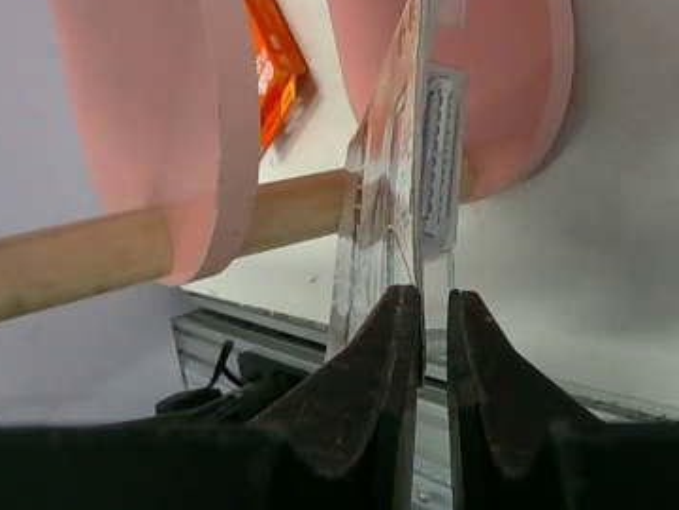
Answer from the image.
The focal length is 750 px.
Quick one: point (x=225, y=320) nearer the lens than point (x=513, y=297)? Write 1 for yes and 0 for no.
Answer:
0
From this vantage point, how far off is point (x=266, y=329)? Answer in m. Number only.
Answer:
0.752
Tell me how far it is between point (x=513, y=297) and point (x=581, y=308). Answer in m. Number only.
Answer:
0.050
I'd like to know the distance between point (x=225, y=320) and point (x=638, y=397). Answer in m. Number only.
Answer:
0.541
Is point (x=638, y=397) out past 0.7 meters from the camera? Write 1 for yes and 0 for no.
Answer:
0
Is the separation between point (x=581, y=308) and the camera under 0.9 meters? Write 1 for yes and 0 for no.
Answer:
1
